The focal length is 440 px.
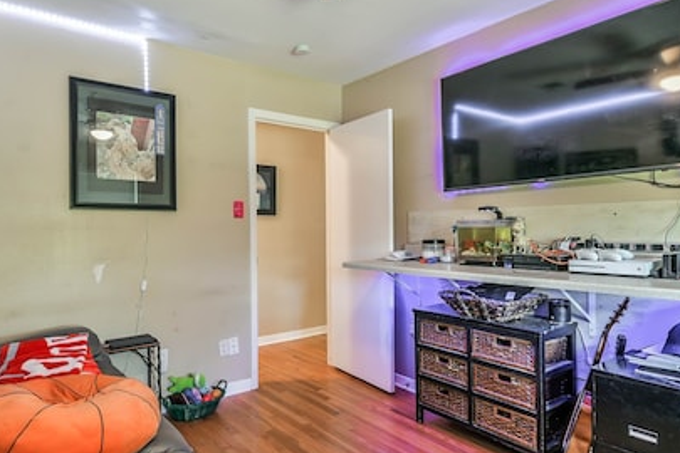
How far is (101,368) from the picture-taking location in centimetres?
209

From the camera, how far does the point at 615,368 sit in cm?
194

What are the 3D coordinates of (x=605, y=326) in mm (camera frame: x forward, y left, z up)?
(2381, -1352, -513)

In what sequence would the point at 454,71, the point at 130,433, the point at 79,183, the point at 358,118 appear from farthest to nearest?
the point at 358,118, the point at 454,71, the point at 79,183, the point at 130,433

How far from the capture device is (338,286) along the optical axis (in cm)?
377

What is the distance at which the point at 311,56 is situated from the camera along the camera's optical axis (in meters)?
3.23

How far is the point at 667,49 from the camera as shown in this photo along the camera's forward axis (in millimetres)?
2108

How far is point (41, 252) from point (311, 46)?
2.16 meters

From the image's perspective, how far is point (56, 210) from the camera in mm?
2541

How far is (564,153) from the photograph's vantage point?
2473mm

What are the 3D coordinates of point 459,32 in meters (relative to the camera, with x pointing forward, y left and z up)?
(2.98, -0.77, 1.28)

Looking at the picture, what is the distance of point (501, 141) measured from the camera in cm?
275

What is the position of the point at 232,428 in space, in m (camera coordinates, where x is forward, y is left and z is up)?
(2.67, 0.66, -1.23)

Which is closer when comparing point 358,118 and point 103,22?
point 103,22

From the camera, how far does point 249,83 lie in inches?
132

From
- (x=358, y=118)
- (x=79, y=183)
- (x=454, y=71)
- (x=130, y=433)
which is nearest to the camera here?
(x=130, y=433)

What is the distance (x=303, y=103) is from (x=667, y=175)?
252 centimetres

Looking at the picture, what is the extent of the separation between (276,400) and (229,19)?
2525 millimetres

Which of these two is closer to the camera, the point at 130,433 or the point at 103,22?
the point at 130,433

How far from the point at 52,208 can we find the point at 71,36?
1056 millimetres

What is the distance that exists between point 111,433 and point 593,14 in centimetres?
292

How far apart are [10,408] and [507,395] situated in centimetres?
214

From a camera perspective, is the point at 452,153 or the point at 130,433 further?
the point at 452,153
